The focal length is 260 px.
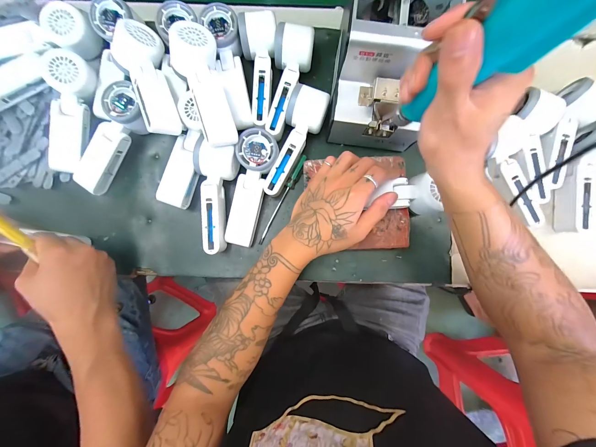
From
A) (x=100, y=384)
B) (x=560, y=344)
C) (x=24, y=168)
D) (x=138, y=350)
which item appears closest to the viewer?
(x=560, y=344)

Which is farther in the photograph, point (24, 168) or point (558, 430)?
point (24, 168)

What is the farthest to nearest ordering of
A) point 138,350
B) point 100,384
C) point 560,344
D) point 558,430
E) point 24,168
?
point 138,350 → point 24,168 → point 100,384 → point 560,344 → point 558,430

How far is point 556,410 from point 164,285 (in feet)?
3.612

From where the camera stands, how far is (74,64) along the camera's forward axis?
36.0 centimetres

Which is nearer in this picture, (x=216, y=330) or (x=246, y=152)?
(x=216, y=330)

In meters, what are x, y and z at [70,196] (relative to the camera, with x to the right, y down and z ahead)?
(-0.364, -0.043, 0.410)

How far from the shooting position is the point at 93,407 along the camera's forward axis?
295 millimetres

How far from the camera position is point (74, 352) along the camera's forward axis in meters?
0.291

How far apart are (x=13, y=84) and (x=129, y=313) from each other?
41.6 cm

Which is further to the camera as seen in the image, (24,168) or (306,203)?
(24,168)

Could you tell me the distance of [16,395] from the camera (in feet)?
1.260

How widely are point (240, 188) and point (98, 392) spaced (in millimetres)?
297

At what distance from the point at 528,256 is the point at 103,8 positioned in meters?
0.622

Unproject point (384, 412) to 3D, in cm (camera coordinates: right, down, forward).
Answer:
(9.5, 20.6, 27.9)

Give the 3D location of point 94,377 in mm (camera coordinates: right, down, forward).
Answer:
(-233, 176, 293)

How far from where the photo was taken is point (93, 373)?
0.292 meters

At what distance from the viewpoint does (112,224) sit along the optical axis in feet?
1.308

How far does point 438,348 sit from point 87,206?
1.223 meters

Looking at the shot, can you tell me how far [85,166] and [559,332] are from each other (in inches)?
24.73

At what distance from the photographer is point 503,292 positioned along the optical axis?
0.274 metres

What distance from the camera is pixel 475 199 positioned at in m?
0.242

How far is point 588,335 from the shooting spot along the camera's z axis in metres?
0.251
